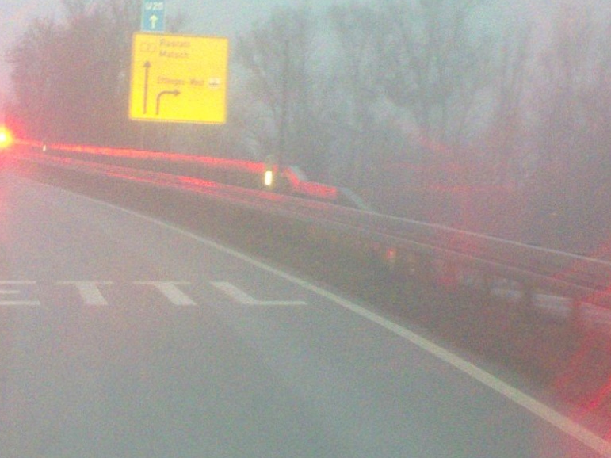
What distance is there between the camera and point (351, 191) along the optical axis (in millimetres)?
69494

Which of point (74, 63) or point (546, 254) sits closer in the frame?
point (74, 63)

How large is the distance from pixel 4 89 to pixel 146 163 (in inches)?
160

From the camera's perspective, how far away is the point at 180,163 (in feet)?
228

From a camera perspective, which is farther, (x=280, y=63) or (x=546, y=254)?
(x=546, y=254)

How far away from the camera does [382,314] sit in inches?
2734

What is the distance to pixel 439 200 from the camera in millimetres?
69456

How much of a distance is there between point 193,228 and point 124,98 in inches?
147

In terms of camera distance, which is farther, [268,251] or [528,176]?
[528,176]

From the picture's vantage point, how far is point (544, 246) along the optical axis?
249 ft

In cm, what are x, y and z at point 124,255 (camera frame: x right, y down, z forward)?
(-461, 67, 6929)

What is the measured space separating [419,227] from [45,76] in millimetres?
10277

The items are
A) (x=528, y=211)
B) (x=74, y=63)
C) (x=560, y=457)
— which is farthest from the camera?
(x=528, y=211)

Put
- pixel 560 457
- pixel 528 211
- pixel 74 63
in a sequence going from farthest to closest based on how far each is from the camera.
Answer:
pixel 528 211 → pixel 74 63 → pixel 560 457

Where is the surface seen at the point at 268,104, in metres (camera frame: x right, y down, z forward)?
(-0.95, -3.15, 69.45)

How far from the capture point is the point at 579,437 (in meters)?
14.3

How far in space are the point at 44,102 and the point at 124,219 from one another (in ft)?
11.8

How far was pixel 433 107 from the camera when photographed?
6944cm

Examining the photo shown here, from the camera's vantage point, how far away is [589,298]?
75.7 m

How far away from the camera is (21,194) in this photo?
69044 mm

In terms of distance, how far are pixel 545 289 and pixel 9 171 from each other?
1607 cm

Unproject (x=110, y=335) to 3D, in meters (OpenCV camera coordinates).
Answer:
(-4.98, 2.71, 69.35)

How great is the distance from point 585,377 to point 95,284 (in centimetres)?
5304
